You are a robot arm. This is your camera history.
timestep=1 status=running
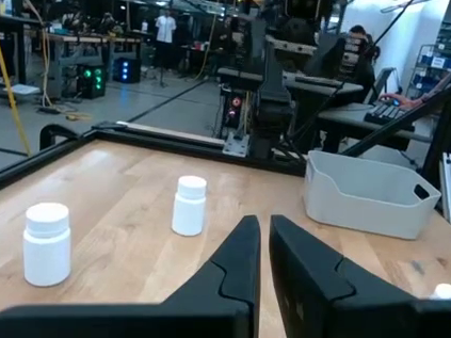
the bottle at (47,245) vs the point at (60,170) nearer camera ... the bottle at (47,245)
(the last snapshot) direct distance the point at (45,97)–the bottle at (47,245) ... 428.3 cm
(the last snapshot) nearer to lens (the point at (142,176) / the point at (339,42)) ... the point at (339,42)
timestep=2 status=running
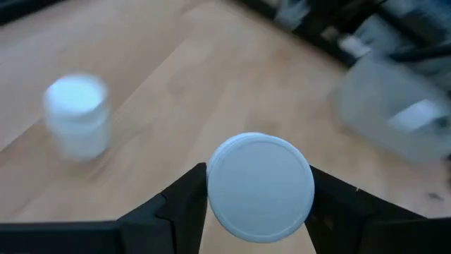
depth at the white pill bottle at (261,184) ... 7.8 cm
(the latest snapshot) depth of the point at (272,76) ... 40.9 cm
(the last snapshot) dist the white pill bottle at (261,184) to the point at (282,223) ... 1.5 cm
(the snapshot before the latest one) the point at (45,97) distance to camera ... 402.5 cm
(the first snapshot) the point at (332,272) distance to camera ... 6.8 cm
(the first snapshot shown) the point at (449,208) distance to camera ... 63.7 cm
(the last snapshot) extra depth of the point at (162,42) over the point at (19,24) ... 8.0 cm
